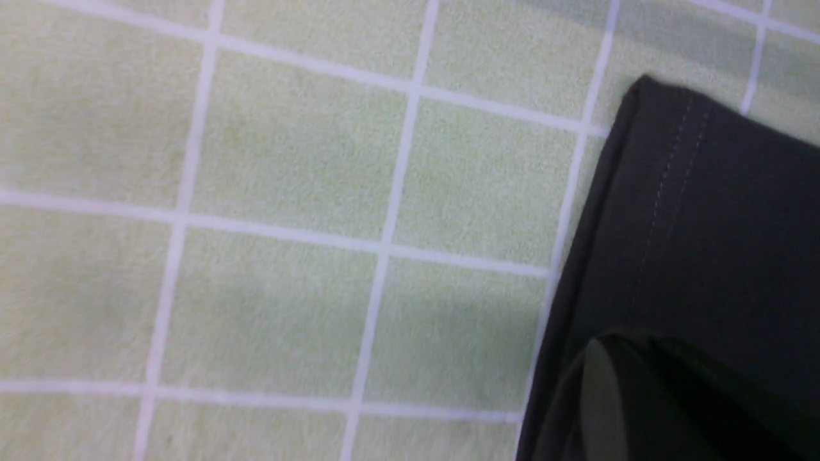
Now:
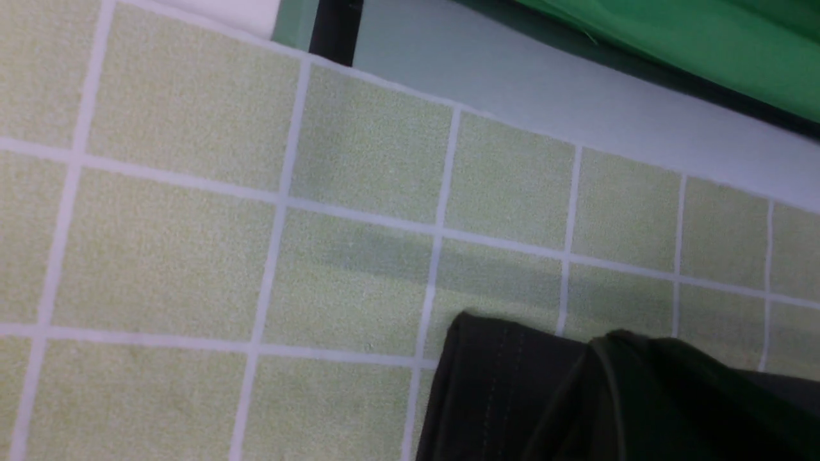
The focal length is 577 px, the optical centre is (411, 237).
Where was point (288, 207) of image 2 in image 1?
out of view
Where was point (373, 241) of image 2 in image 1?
out of view
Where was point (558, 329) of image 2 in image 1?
[744, 107]
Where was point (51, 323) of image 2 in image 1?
[211, 34]
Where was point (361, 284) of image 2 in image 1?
[531, 28]
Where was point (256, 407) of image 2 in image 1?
[416, 153]
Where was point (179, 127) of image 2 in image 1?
out of view
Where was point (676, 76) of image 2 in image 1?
out of view
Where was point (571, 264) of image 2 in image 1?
[768, 30]
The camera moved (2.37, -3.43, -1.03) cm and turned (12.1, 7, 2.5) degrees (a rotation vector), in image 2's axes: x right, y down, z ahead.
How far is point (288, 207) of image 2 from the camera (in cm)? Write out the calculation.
In image 1: out of view, so can't triangulate
Depth ≈ 15.6 cm
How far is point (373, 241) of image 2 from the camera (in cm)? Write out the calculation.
In image 1: out of view, so can't triangulate
Depth ≈ 16.5 cm
